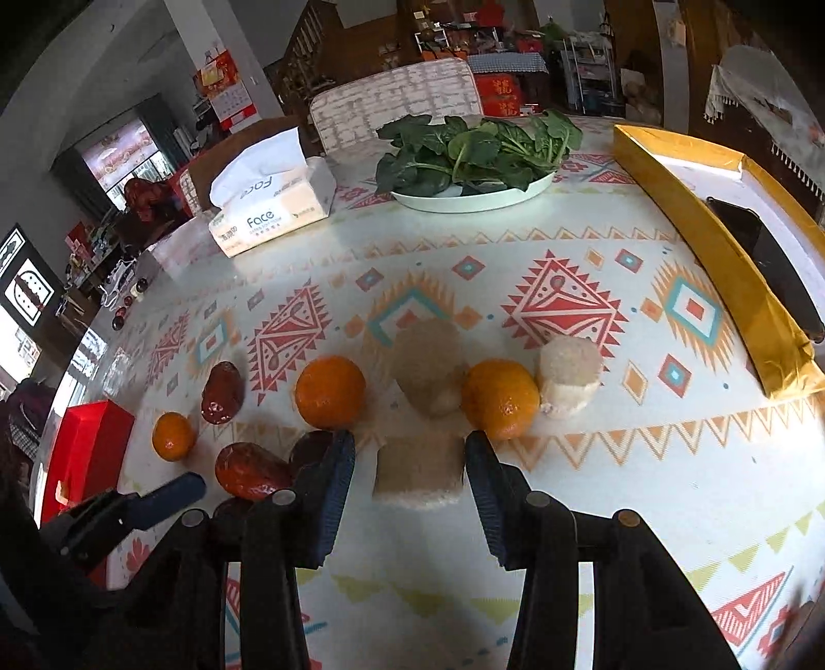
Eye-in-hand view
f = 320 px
Q1. Please work out how wide the orange @ (499, 394) is. Give it in centimetres.
A1. 3.0 centimeters

Q2. From the camera, how far is the orange @ (499, 394) (centimetres)?
A2. 11.1 centimeters

